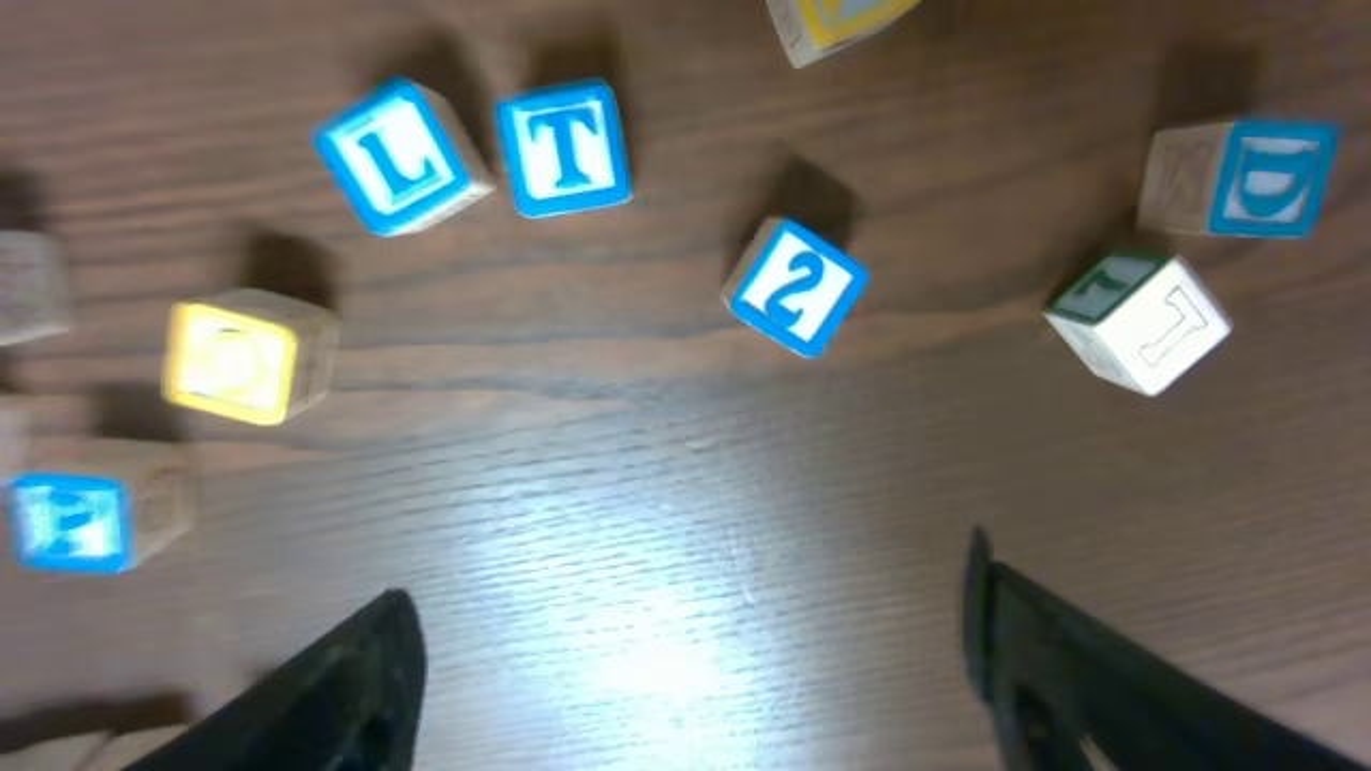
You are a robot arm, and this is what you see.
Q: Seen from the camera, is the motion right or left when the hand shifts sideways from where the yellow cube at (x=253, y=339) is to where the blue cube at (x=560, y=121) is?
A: right
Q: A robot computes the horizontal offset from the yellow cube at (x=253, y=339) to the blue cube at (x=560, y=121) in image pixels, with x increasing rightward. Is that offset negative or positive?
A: positive
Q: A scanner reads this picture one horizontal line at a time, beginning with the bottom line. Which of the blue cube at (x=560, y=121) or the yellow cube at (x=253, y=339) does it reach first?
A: the yellow cube
